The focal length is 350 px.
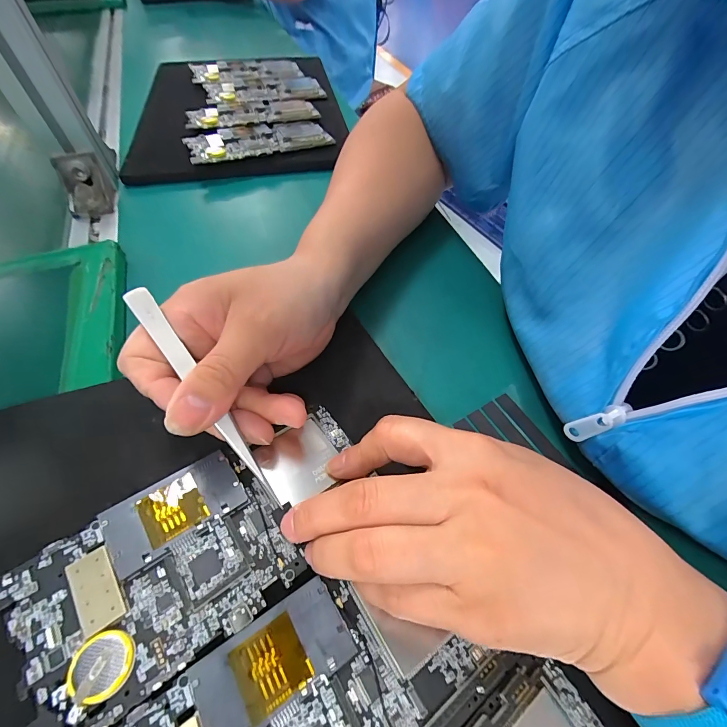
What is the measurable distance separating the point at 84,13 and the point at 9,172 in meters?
0.759

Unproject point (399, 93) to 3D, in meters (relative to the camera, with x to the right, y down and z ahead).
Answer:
(0.030, -0.225, 0.293)

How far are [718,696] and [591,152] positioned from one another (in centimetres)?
22.5

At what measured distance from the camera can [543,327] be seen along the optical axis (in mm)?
229

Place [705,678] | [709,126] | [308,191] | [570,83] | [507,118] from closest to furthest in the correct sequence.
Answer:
[705,678] < [709,126] < [570,83] < [507,118] < [308,191]

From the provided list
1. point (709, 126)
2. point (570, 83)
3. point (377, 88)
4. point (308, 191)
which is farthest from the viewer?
point (377, 88)

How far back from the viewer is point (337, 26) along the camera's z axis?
0.794 meters

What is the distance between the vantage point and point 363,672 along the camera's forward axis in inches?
5.53

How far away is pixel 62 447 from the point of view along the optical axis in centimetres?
17.9

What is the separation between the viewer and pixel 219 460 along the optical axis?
0.181 meters

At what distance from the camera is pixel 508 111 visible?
238 mm

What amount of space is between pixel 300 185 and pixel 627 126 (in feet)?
0.994

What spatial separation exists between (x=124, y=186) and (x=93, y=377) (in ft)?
0.783

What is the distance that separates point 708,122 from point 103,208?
1.434 feet

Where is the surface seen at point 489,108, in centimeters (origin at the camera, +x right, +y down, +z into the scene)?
(8.8, -17.7, 24.4)

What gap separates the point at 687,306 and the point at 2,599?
0.285 m

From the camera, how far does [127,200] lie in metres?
0.354

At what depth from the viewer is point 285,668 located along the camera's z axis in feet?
0.446

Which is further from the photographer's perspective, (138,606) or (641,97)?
(641,97)

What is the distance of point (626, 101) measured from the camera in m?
0.169

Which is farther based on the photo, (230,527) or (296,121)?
(296,121)

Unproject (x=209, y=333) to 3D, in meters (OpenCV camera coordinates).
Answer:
(-0.076, -0.015, 0.174)

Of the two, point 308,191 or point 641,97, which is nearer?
point 641,97
